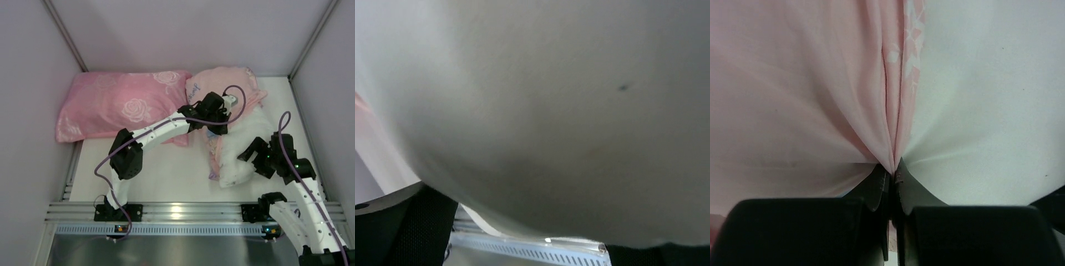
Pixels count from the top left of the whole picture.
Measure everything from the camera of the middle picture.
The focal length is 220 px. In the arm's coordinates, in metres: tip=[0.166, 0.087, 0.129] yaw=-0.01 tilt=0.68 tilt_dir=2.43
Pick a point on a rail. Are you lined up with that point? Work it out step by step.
Rail: at (532, 250)
Spot straight below the gripper: (583, 114)
Error right in the image ≈ -0.066 m
Error up in the image ≈ -0.287 m
Image right, in the arm's axes = (cos(yaw), sin(yaw)) = (cos(-0.01), sin(-0.01)) = (1.000, -0.010)
Image up, in the arm's axes = (-sin(yaw), cos(yaw)) = (0.010, 1.000)
Move = error right × image right + error up × image up = -0.066 × (1.000, -0.010) + (-0.287) × (0.010, 1.000) = (-0.069, -0.286) m
New position = tip + move = (0.166, 0.087) + (-0.069, -0.286) = (0.097, -0.199) m
Length of the move = √((-0.069)² + (-0.286)²) = 0.294 m
Lined up (within 0.02 m)? 0.294 ≥ 0.02, so no
